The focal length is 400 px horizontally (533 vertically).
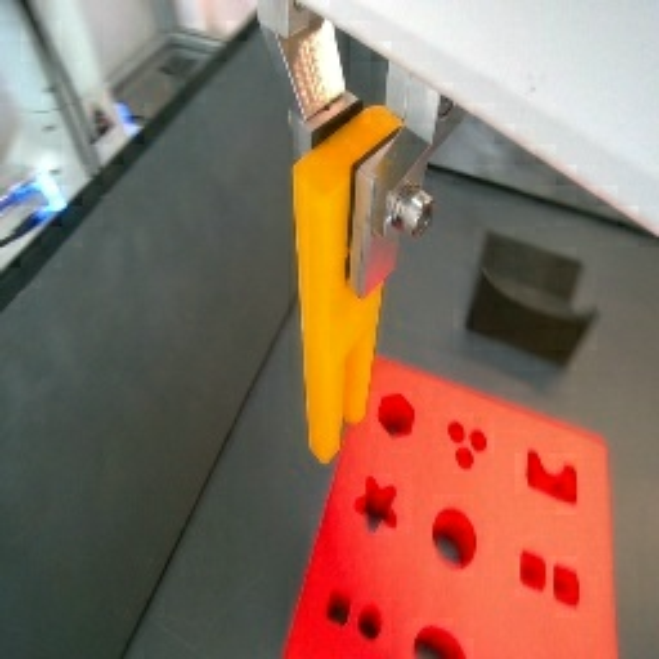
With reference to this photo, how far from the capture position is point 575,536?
0.331 meters

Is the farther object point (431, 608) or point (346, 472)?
point (346, 472)

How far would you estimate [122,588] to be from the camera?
0.346 m

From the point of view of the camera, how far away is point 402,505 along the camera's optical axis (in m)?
0.348

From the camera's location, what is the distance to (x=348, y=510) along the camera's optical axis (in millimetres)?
347

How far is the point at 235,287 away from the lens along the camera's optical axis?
0.461 meters

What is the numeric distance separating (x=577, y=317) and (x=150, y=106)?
2.752ft

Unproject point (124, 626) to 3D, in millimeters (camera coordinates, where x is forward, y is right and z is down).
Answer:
(344, -170, 191)

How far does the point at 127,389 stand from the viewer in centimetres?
36.8

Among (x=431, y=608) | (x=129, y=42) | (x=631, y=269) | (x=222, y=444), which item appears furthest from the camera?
(x=129, y=42)

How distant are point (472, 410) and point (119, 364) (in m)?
0.333

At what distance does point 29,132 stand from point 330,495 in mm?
522

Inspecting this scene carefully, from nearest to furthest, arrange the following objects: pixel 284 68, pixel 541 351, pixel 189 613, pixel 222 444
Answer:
pixel 284 68 → pixel 189 613 → pixel 222 444 → pixel 541 351

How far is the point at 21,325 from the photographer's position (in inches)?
12.58

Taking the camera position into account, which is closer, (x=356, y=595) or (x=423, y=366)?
(x=356, y=595)

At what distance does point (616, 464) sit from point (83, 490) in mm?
509

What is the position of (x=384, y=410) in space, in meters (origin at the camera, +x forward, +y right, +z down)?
(0.408, 0.064, 0.059)

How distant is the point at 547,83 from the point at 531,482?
0.371m

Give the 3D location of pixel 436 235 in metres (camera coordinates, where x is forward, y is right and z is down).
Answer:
(0.578, 0.164, -0.104)

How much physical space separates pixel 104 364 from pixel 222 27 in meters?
0.835

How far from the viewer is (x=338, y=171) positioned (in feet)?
0.401

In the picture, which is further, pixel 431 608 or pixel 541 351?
pixel 541 351

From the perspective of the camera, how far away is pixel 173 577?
0.371 m
